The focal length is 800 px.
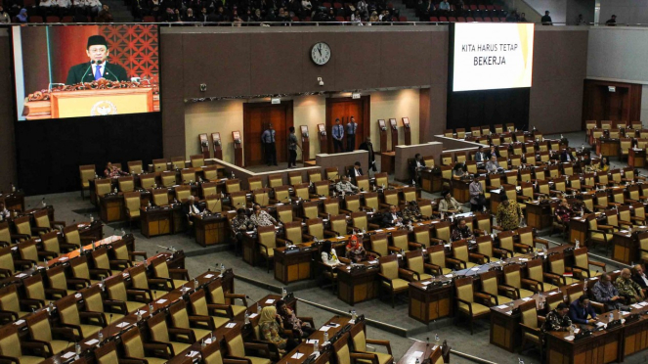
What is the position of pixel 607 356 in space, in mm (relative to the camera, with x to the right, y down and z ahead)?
(3996, 2460, 11266)

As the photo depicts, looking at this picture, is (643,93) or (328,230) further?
(643,93)

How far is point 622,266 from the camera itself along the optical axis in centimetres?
1534

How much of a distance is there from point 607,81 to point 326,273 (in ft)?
62.8

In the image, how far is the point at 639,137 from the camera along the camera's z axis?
2539 cm

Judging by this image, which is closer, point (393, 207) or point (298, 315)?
point (298, 315)

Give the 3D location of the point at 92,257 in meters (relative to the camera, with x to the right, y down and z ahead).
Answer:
(-3.71, 1.21, 12.81)

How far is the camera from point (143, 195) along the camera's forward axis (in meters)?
17.2

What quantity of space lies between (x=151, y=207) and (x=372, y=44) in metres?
10.3

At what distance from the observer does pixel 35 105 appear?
18969 mm

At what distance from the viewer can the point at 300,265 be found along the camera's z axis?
14.0 meters

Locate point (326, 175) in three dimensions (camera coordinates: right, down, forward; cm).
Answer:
(7, -16, 1975)

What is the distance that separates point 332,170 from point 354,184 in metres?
0.96

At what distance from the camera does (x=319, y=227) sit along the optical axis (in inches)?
598

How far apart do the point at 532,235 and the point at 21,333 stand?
9.35m

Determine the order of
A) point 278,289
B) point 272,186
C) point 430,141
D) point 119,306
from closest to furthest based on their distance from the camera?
point 119,306, point 278,289, point 272,186, point 430,141

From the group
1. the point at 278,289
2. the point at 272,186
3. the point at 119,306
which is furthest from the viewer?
the point at 272,186

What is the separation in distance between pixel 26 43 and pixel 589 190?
1369cm

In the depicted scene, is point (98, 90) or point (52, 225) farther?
point (98, 90)

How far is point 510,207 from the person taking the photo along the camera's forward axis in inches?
615

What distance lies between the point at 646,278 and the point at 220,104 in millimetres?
13088

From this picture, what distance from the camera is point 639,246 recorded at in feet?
49.9

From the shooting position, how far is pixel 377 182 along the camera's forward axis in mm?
19078
